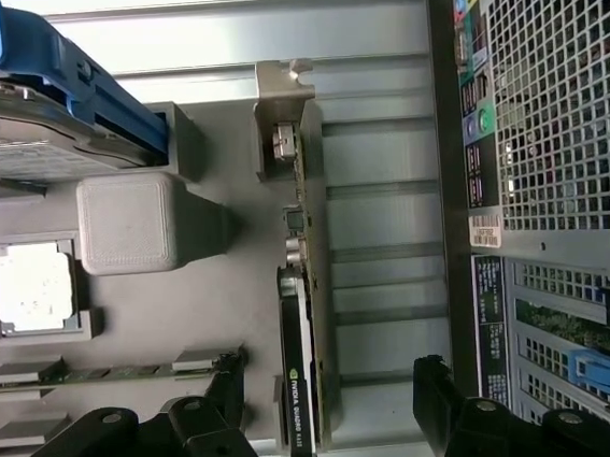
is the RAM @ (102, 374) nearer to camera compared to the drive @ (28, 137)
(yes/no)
No
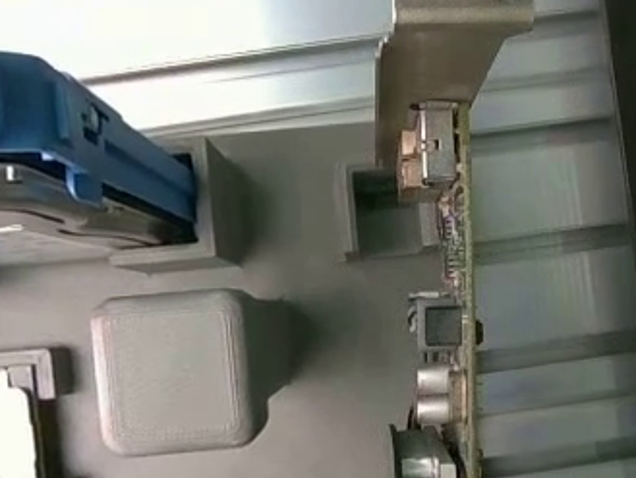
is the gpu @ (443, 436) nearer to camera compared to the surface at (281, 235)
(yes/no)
Yes
